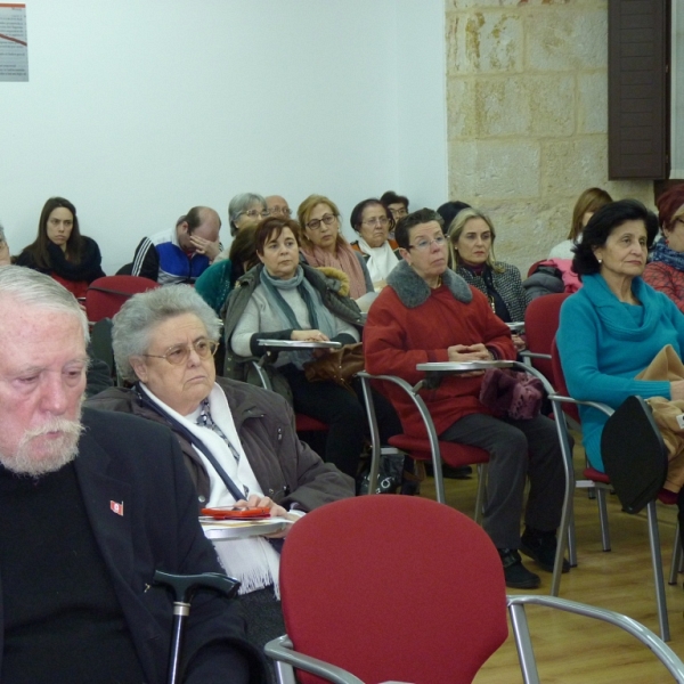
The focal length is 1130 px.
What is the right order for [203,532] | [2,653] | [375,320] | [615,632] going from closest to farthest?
[2,653] → [203,532] → [615,632] → [375,320]

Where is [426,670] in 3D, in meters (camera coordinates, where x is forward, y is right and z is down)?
(2.03, 0.15, 0.59)

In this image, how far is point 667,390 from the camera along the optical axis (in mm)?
3711

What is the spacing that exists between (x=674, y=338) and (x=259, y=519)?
2273 millimetres

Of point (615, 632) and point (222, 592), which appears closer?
point (222, 592)

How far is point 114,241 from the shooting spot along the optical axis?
25.8ft

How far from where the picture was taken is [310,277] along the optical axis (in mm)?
5277

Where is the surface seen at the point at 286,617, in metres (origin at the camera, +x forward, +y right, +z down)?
(1.92, -0.09, 0.47)

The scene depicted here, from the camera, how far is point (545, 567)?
4.25m

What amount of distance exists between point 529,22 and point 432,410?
4.22m

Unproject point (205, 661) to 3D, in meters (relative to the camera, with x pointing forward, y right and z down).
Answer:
(1.92, -0.23, 0.54)

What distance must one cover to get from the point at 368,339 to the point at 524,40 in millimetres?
3971

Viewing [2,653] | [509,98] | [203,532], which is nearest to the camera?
[2,653]

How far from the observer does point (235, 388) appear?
9.32 ft

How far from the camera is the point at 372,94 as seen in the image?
8539 millimetres

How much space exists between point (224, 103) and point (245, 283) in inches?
133

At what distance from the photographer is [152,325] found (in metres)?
2.84

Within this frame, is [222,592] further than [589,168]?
No

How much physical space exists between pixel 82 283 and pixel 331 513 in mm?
5733

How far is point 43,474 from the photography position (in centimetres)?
187

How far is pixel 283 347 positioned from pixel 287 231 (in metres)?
0.70

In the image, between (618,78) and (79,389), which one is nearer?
(79,389)

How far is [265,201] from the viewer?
7250mm
